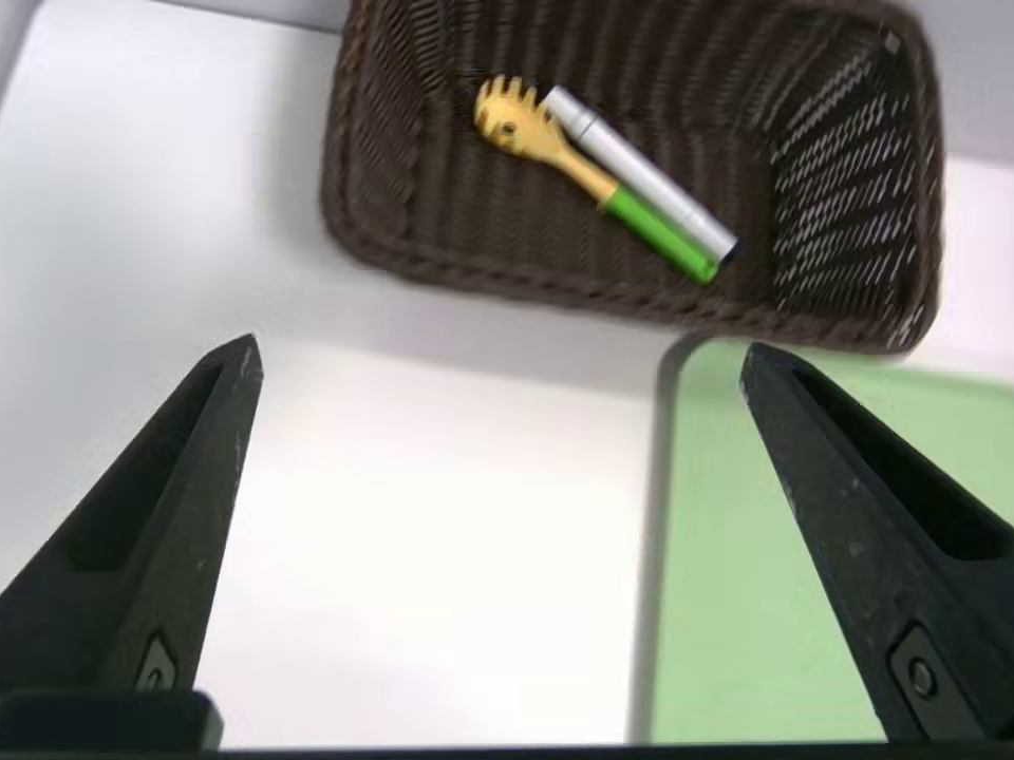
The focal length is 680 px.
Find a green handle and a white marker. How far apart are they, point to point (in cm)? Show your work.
Green handle: pixel (625, 204), depth ≈ 41.4 cm
White marker: pixel (587, 130), depth ≈ 41.1 cm
Difference across the image ≈ 5.0 cm
Depth difference = 41.4 - 41.1 = 0.3 cm
Distance = sqrt(difference across the image^2 + depth difference^2) = sqrt(5.0^2 + 0.3^2) = 5.0 cm
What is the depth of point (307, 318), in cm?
40.2
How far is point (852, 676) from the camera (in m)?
0.37
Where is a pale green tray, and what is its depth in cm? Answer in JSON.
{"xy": [756, 677], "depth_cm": 36.6}
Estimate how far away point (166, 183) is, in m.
0.42
